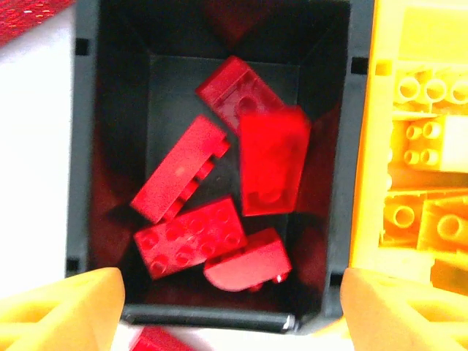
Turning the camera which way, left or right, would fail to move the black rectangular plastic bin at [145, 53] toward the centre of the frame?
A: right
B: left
A
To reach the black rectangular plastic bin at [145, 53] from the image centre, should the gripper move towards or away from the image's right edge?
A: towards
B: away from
B
